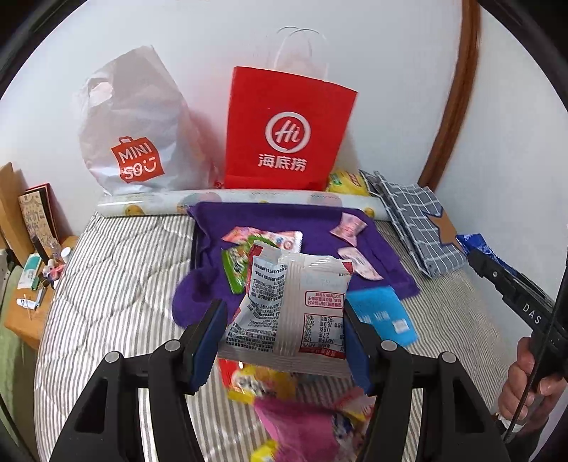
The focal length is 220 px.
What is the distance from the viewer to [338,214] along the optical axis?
42.6 cm

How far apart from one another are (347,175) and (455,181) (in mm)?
415

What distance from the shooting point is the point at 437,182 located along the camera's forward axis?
2.009 ft

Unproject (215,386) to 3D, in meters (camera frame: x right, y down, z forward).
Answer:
(-0.068, 0.148, 0.190)

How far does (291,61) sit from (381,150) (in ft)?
1.227

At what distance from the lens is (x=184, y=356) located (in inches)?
2.65

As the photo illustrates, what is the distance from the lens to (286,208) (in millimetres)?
400

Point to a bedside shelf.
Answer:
(28, 323)

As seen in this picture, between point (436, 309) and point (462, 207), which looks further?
point (462, 207)

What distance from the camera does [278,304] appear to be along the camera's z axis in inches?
4.27

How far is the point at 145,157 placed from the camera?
12.00 inches

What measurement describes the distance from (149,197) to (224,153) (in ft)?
0.718

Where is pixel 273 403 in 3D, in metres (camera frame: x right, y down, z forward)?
(-0.006, 0.133, 0.151)

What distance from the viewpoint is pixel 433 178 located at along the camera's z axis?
617 mm

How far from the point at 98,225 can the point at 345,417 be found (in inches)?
19.00

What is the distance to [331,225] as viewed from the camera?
0.420 m

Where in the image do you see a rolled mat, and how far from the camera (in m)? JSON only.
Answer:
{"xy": [249, 199], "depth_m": 0.385}

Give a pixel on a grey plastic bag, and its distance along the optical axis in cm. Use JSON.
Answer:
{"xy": [131, 132], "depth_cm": 25.5}

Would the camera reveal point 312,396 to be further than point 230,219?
No

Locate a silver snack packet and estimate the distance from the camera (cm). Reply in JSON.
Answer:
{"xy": [291, 309], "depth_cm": 10.4}

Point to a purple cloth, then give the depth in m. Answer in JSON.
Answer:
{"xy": [284, 220], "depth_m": 0.403}

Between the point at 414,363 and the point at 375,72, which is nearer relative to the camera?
the point at 414,363

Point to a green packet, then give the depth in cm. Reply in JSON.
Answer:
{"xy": [234, 265], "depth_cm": 28.3}
